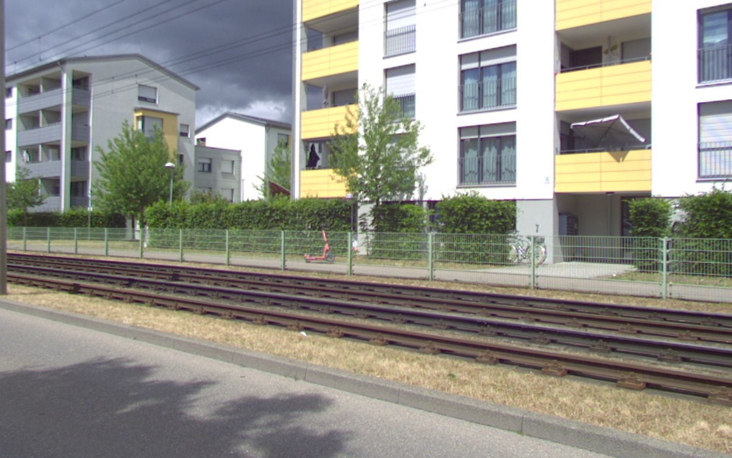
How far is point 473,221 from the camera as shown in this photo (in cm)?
1937

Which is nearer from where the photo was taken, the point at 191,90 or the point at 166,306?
the point at 166,306

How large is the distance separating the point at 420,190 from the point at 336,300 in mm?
12647

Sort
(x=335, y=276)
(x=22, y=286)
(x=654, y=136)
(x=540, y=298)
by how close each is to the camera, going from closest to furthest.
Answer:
(x=540, y=298) < (x=22, y=286) < (x=335, y=276) < (x=654, y=136)

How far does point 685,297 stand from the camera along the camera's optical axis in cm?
1270

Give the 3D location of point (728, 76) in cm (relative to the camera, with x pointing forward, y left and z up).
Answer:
(2170, -1262, 520)

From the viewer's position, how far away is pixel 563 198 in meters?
21.6

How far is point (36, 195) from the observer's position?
4124cm

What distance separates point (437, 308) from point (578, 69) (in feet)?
50.7

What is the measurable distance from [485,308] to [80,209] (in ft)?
140

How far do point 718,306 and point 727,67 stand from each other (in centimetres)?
1379

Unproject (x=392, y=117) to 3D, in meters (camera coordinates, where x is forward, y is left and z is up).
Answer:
(23.31, -1.00, 4.17)

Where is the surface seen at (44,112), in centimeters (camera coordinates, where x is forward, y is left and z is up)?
(4754, 2591, 912)

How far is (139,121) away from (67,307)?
140ft

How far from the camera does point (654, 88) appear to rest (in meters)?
19.1

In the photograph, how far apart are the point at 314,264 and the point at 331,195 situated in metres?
8.10

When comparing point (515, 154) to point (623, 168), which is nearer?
point (623, 168)

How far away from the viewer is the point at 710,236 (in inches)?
614

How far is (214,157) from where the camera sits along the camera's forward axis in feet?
189

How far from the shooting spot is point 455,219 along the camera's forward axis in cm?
1993

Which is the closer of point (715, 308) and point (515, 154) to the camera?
point (715, 308)

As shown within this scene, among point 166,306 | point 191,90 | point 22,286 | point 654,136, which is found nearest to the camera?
point 166,306

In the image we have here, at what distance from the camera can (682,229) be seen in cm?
1643
